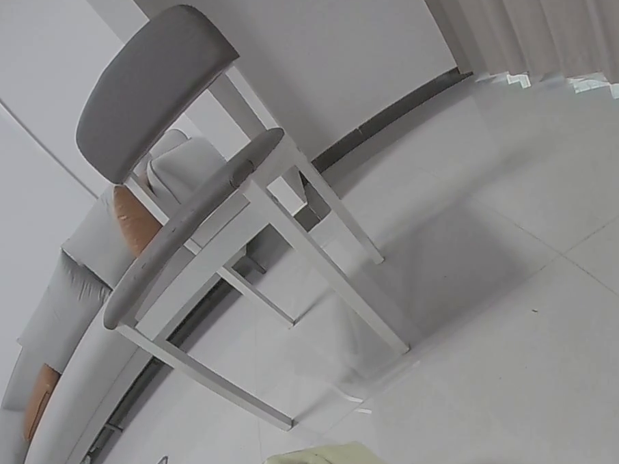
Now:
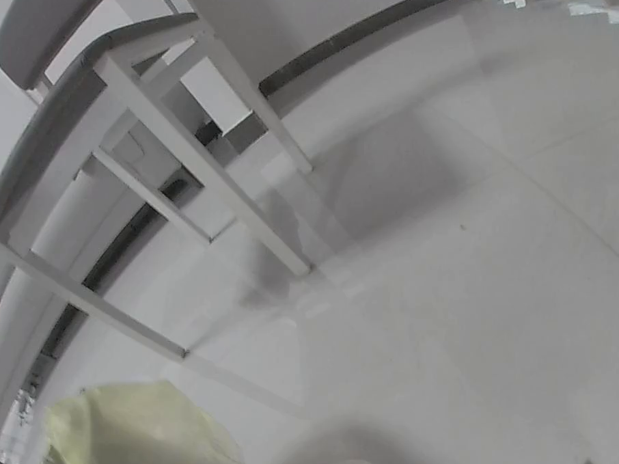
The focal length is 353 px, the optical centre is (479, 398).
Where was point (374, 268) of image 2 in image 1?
[467, 347]
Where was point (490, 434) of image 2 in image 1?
[585, 462]
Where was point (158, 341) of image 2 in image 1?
[269, 412]
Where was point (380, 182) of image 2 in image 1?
[453, 273]
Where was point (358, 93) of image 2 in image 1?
[404, 186]
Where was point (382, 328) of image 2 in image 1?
[486, 393]
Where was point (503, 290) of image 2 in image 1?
[576, 358]
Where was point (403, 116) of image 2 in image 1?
[455, 210]
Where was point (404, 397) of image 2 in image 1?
[514, 443]
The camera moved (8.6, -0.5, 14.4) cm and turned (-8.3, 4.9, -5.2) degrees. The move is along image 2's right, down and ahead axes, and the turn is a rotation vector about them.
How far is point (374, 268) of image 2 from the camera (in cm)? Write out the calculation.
In image 1: (467, 347)
Lens distortion: too large to triangulate
Depth by eye ~ 47.4 cm
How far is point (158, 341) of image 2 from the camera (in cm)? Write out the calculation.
In image 1: (269, 412)
Lens distortion: too large to triangulate
Depth by eye ~ 51.7 cm
